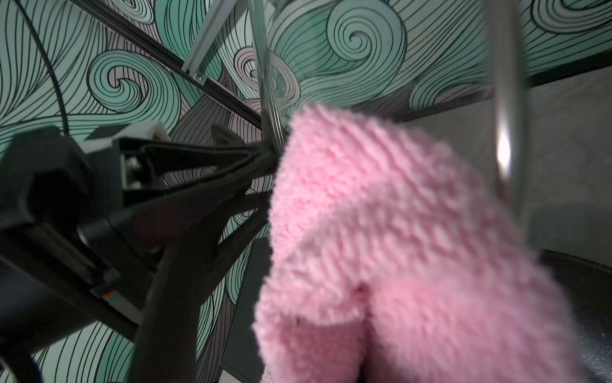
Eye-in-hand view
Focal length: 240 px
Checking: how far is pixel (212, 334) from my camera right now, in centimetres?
69.5 centimetres

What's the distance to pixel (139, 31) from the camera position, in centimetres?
61.3 centimetres

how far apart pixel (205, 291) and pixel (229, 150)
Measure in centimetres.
6.6 centimetres

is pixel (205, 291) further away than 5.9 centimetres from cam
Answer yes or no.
Yes

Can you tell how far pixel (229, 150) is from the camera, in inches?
5.1 inches

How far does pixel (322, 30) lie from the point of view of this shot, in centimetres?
45.8 centimetres

